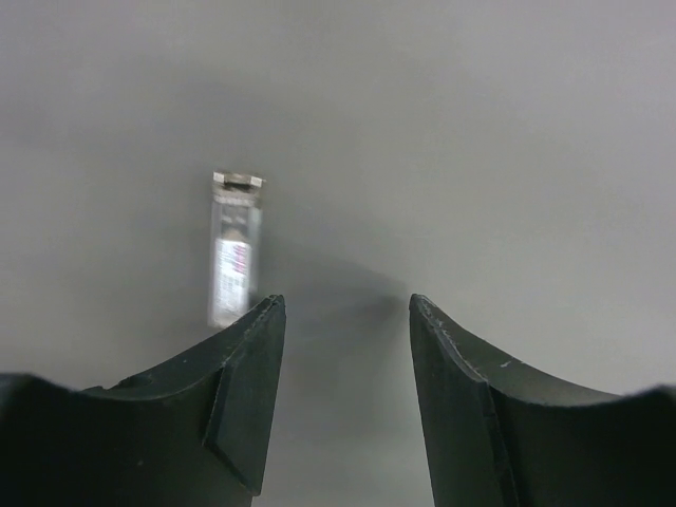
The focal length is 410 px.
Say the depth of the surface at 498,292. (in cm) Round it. roughly 16 centimeters
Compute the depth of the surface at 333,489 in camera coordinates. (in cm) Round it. roughly 17 centimeters
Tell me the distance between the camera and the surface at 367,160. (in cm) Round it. roughly 15 centimeters
